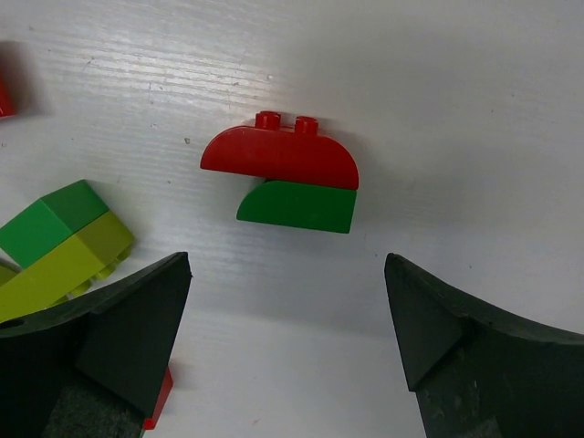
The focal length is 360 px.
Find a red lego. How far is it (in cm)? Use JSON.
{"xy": [270, 151], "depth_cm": 13.7}
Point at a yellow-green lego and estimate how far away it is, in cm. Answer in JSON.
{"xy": [92, 253], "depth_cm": 15.2}
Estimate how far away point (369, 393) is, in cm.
21.8
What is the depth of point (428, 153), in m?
0.169
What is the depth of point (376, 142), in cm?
16.7
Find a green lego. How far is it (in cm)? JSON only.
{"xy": [53, 218], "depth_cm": 14.6}
